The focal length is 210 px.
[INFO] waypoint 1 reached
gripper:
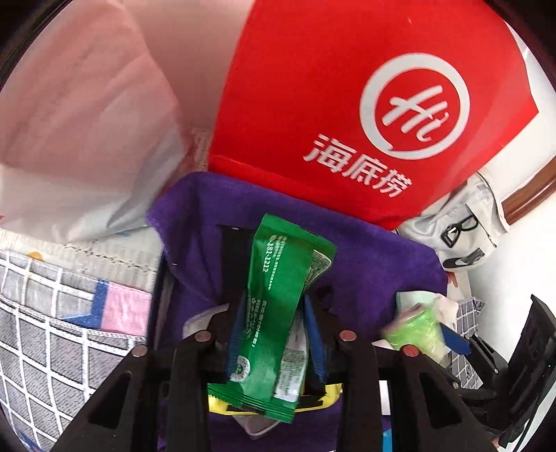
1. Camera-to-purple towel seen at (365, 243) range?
21.6cm
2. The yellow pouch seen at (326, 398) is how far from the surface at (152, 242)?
18.6cm
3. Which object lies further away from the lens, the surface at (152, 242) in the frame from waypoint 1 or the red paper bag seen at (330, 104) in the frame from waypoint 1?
the surface at (152, 242) in the frame from waypoint 1
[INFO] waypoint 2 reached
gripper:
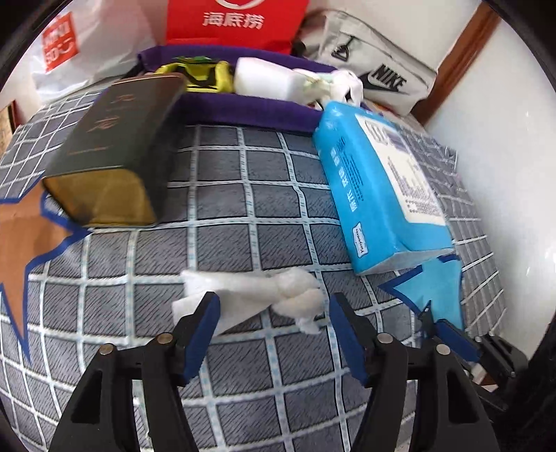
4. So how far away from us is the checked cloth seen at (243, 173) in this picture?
17.2cm
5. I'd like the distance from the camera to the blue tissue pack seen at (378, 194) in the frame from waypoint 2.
12.7cm
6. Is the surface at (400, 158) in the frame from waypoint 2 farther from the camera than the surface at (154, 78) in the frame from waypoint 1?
yep
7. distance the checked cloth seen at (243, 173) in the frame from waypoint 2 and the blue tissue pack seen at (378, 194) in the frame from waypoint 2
10.8cm
